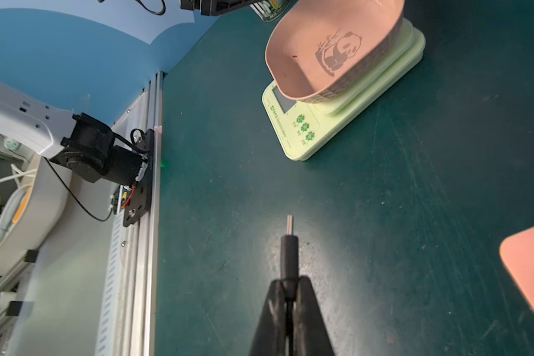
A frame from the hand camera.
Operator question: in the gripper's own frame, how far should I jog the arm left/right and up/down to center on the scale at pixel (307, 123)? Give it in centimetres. Right by 2.6 centimetres, down by 4.0 centimetres.
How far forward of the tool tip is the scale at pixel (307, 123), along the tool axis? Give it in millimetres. Around 238 millimetres.
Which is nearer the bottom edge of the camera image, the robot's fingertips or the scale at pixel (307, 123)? The robot's fingertips.
